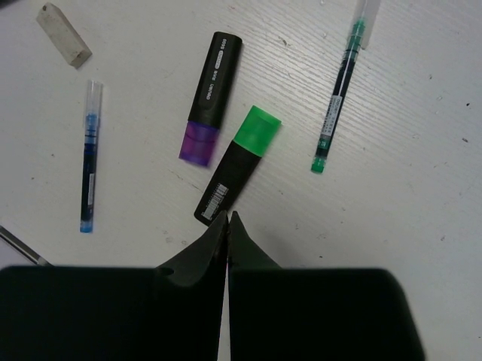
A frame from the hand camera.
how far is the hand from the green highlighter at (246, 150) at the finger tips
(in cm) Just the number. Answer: 9.2
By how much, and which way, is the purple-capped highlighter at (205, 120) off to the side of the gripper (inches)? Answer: 0.9 left
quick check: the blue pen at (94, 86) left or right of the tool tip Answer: left
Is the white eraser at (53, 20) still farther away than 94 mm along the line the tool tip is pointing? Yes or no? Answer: yes
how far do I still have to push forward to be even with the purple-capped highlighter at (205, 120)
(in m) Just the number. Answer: 0.105
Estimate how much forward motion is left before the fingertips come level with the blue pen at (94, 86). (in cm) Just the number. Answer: 15.5
